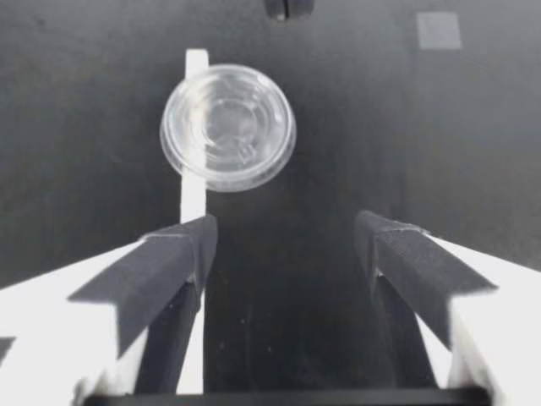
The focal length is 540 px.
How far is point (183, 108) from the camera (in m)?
0.209
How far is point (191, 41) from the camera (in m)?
0.228
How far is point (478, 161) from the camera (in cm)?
21.8
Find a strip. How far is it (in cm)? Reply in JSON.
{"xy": [195, 182], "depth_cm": 20.9}
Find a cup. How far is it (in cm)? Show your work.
Pixel: (227, 128)
Edges: (169, 96), (288, 159)
Size in the image = sqrt((288 - 169)**2 + (159 - 96)**2) = 135 px
Real size ~ 5.2 cm
Distance = focal length * real size / size in the image = 540 * 5.2 / 135 = 20.8 cm
